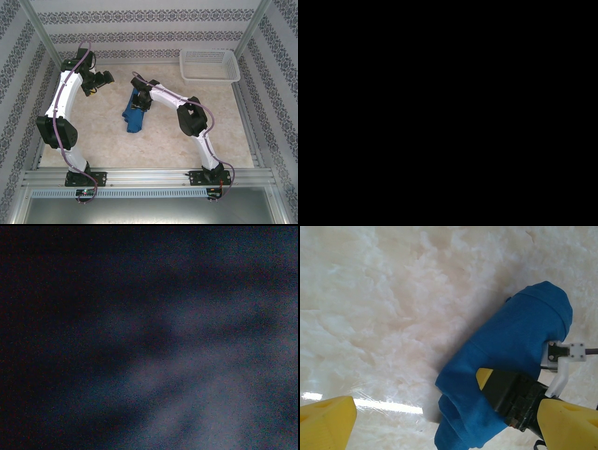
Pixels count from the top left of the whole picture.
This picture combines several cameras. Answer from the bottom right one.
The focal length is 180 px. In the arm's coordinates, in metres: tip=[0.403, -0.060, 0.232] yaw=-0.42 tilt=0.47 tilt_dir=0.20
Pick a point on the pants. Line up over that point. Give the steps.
Pants: at (509, 347)
Where the gripper would land: (395, 337)
Gap right in the picture ≈ 0.148 m
Gap up in the picture ≈ -0.008 m
Picture right, in the arm's axes = (cos(yaw), sin(yaw)) = (cos(-0.42), sin(-0.42)) = (0.913, -0.408)
Picture up, in the arm's axes = (-sin(yaw), cos(yaw)) = (0.408, 0.913)
Move = gap right × picture right + gap up × picture up = 0.148 × (0.913, -0.408) + (-0.008) × (0.408, 0.913) = (0.132, -0.068) m
Target = tip + move = (0.403, -0.060) + (0.132, -0.068) = (0.535, -0.128) m
Distance to move = √(0.132² + (-0.068)²) = 0.148 m
Already lined up (within 0.02 m)? 0.148 ≥ 0.02, so no
